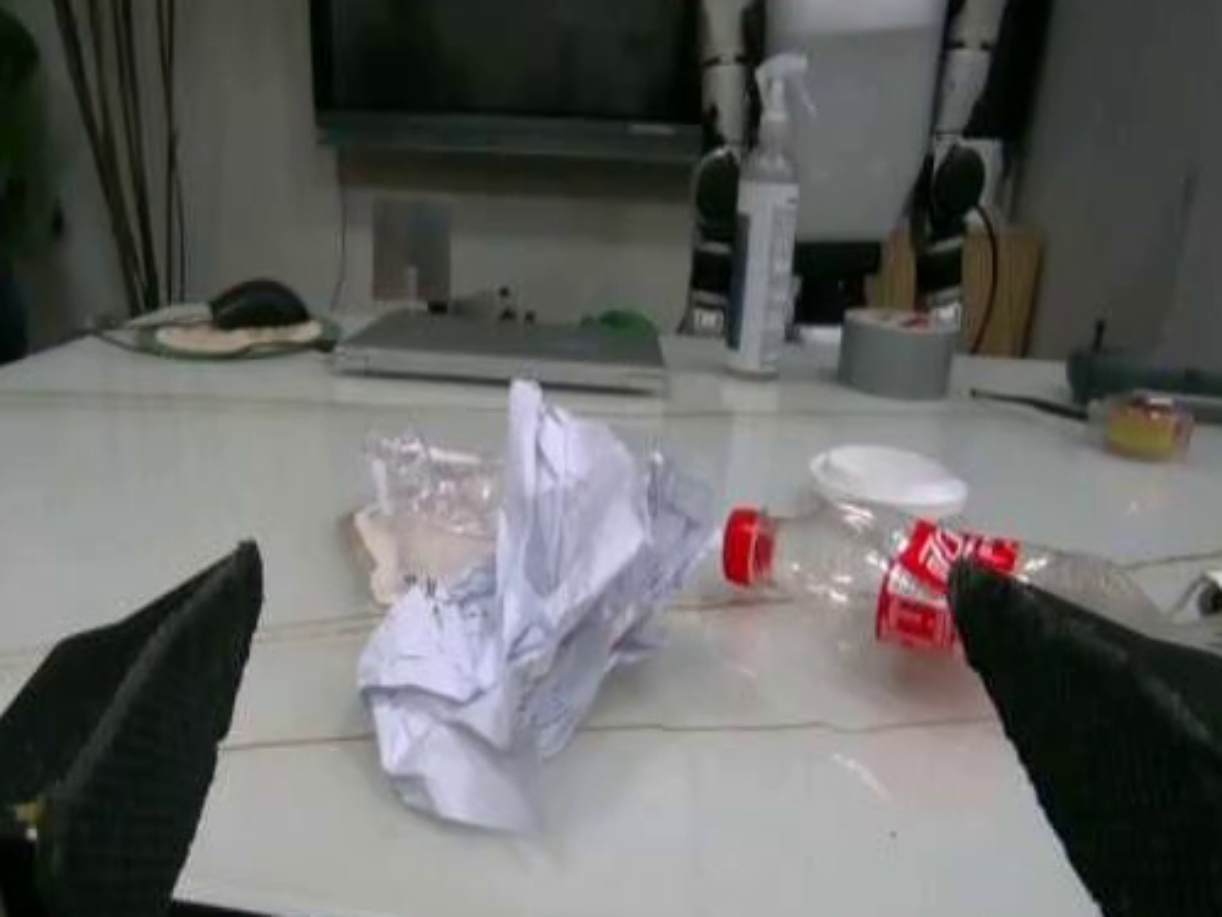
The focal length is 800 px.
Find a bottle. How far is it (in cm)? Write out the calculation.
Position in the image: (766, 194)
Edges: (739, 212), (798, 217)
Apparent size = sqrt((798 - 739)**2 + (217 - 212)**2) = 59 px
Actual size ~ 5.4 cm
Depth = focal length * actual size / apparent size = 800 * 5.4 / 59 = 73.2 cm
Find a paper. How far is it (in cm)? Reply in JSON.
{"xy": [485, 666], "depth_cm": 32.0}
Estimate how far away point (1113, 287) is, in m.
1.597
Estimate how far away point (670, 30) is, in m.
2.233
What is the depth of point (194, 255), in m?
2.682
